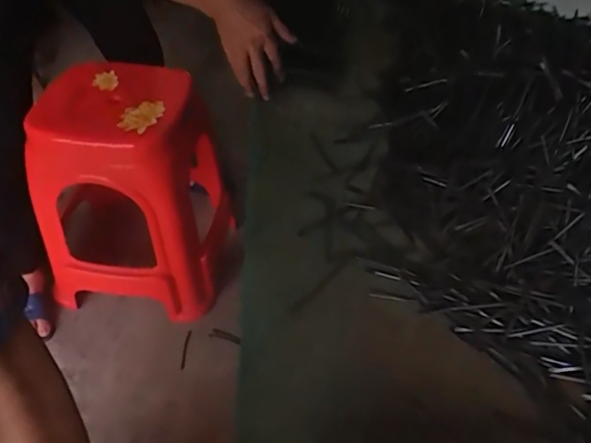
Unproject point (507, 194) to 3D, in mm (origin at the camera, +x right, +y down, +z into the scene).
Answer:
(233, -29, 570)

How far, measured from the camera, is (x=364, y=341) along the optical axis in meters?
0.52

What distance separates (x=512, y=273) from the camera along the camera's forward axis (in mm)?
539

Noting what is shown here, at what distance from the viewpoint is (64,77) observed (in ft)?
3.72

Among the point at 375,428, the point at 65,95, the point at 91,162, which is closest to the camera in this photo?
the point at 375,428

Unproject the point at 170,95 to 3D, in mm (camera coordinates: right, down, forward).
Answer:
(-258, -262, 1077)

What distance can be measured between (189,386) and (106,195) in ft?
1.83

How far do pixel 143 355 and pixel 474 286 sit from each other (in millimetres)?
852

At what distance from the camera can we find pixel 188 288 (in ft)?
3.86

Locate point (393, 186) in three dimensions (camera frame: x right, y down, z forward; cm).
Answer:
(12.3, -4.4, 65.3)

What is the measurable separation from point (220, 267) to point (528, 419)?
42.07 inches

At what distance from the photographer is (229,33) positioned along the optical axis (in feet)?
2.59

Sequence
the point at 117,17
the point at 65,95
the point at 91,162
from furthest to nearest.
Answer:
the point at 117,17 → the point at 65,95 → the point at 91,162

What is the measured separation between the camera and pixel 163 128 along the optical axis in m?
1.03

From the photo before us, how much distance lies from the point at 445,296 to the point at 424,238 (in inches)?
3.35

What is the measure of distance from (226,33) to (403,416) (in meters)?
0.61

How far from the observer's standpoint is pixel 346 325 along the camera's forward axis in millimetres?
528

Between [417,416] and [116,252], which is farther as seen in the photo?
[116,252]

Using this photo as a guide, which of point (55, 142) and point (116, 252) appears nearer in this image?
point (55, 142)

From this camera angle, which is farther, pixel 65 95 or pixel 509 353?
pixel 65 95

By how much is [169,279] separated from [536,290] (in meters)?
0.82

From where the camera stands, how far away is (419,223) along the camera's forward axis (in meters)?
0.62

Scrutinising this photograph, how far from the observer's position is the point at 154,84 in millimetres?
1099
